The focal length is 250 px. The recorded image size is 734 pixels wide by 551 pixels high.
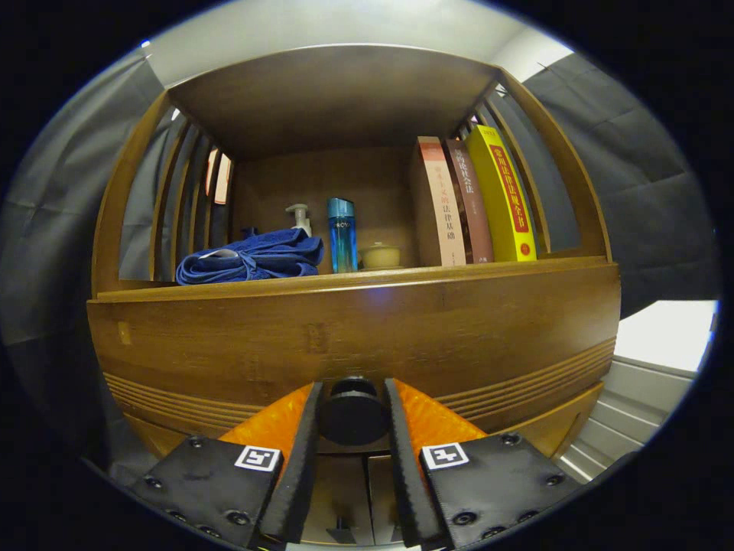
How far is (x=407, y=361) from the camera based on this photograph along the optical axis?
139mm

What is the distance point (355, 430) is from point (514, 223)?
14.48 inches

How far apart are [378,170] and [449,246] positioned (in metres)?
0.312

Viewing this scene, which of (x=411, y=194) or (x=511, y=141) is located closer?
(x=511, y=141)

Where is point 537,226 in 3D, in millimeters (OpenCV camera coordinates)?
(267, -91, 319)

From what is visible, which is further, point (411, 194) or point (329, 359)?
point (411, 194)

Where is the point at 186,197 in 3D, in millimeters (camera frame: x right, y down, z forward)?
(-325, -168, 348)

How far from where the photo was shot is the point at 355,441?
9.8cm

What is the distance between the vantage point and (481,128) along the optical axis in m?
0.330

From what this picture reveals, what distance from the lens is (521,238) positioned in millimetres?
325

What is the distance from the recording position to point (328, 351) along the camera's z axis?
136 millimetres

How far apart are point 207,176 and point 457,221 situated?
49.4 cm

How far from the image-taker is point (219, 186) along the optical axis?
46.6cm

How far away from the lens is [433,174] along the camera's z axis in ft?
1.245

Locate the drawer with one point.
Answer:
[352,337]

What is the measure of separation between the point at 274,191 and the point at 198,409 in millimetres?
557

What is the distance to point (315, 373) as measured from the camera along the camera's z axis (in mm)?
135

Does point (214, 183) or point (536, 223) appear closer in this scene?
point (536, 223)
